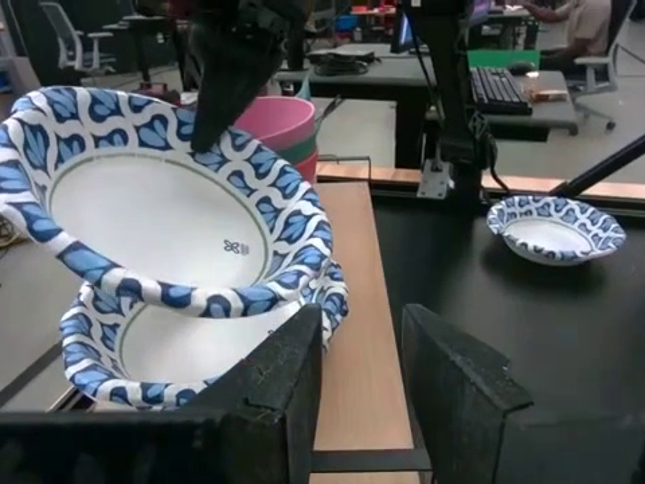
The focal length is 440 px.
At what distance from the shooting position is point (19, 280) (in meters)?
2.21

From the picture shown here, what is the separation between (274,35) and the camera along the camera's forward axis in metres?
0.28

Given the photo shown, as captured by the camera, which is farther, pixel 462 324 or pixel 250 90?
pixel 462 324

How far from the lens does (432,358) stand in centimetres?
8.3

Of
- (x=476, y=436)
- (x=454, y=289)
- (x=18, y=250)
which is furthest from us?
(x=18, y=250)

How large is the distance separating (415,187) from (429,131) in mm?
354

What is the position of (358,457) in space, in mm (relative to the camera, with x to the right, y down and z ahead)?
(19, 117, 234)

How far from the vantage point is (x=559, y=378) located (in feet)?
1.50

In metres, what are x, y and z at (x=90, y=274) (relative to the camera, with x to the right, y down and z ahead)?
(-0.084, 0.012, 0.158)

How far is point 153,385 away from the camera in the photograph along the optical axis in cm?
22.2

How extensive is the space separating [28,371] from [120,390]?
1.82 metres

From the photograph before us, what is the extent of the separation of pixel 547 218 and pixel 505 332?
0.29 metres

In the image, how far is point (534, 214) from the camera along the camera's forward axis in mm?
724

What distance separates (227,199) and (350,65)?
1.10 metres

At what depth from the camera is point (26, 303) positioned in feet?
6.69

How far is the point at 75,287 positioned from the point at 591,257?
7.302ft

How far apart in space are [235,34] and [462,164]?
55.9 centimetres

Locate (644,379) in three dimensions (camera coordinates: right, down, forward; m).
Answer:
(0.340, 0.145, 0.452)

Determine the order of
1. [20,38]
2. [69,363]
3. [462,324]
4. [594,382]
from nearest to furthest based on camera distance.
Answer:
[69,363], [594,382], [462,324], [20,38]

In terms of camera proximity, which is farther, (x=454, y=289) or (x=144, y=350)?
(x=454, y=289)

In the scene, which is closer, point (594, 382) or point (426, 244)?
point (594, 382)

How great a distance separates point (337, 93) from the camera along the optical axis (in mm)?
1210

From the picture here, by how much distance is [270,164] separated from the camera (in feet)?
0.97
